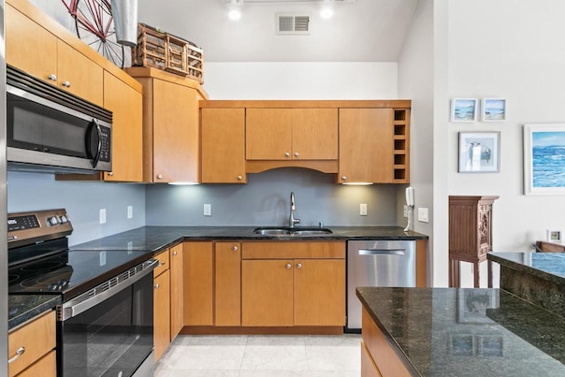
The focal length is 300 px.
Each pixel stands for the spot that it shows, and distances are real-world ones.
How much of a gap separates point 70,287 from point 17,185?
0.84 m

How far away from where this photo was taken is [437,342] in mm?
778

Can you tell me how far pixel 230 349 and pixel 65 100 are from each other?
2097 millimetres

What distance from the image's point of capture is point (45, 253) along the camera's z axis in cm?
174

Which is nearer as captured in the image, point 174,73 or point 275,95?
point 174,73

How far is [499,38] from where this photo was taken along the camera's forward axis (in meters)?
3.06

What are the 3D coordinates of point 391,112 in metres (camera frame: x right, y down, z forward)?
(1.05, -0.73, 2.93)

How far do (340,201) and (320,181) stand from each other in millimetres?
312

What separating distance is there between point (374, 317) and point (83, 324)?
1.19 meters

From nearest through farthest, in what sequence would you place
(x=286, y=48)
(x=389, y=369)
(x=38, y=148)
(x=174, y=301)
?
(x=389, y=369) → (x=38, y=148) → (x=174, y=301) → (x=286, y=48)

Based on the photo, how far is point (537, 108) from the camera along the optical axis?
3.16 metres

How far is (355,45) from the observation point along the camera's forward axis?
122 inches

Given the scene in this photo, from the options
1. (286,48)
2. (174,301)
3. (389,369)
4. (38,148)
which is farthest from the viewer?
(286,48)

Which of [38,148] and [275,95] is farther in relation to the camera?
[275,95]

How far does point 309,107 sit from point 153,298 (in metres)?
2.09

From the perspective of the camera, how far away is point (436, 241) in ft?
8.03

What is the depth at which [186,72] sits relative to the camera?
8.66 ft

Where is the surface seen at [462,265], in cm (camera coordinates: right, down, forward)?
(182, 78, 305)

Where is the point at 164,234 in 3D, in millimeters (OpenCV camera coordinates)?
(-1054, 409, 2691)

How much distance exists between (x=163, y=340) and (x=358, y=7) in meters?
3.21

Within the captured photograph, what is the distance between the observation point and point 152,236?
2595 millimetres

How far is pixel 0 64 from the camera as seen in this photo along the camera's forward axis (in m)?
0.76

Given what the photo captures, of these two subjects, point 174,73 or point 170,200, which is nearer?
point 174,73
